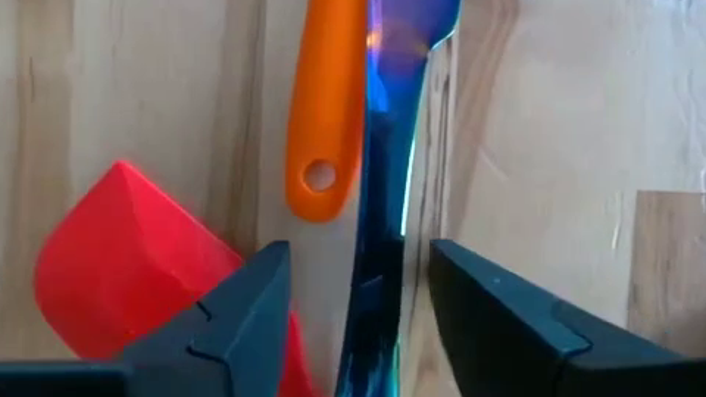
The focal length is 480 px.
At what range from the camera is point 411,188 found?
3.71 inches

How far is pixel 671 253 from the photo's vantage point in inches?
3.97

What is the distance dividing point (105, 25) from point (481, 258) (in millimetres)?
85

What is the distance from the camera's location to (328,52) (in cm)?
7.9

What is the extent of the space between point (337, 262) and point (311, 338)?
1.6 cm

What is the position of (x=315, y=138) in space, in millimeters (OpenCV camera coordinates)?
(-6, -10, 80)

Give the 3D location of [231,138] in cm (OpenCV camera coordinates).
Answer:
(-2.3, -1.1, 8.7)

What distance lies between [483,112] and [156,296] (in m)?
0.070

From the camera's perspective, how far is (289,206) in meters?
0.082

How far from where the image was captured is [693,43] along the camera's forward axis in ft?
0.315

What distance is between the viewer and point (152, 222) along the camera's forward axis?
0.084 m

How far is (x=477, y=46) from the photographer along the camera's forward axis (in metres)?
0.093

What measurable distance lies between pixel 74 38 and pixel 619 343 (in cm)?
10.4

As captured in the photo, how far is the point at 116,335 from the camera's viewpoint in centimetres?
8.4

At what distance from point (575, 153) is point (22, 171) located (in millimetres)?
108

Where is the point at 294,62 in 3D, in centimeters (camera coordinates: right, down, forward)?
(-1.1, -2.5, 8.7)

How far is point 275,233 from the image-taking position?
0.090 meters

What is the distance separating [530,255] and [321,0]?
64 millimetres
